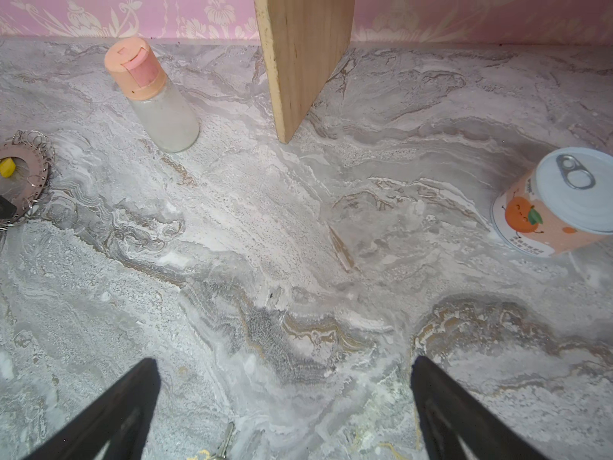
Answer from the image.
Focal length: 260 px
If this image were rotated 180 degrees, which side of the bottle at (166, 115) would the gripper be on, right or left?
left
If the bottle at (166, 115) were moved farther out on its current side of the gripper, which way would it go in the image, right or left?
left
